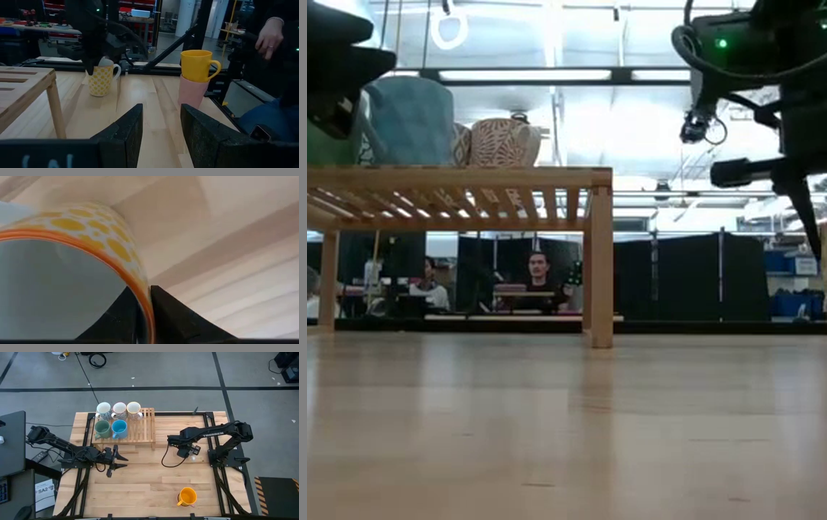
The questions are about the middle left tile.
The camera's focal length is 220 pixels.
Distance between the yellow-dotted mug located at (x=56, y=271) and the spot at (x=257, y=262) please -> 17.2 centimeters
Distance between the spot at (x=180, y=273) and the spot at (x=2, y=329) please -> 14.6 centimeters
Distance between the spot at (x=165, y=222) and the spot at (x=146, y=200) please -> 2.4 centimeters
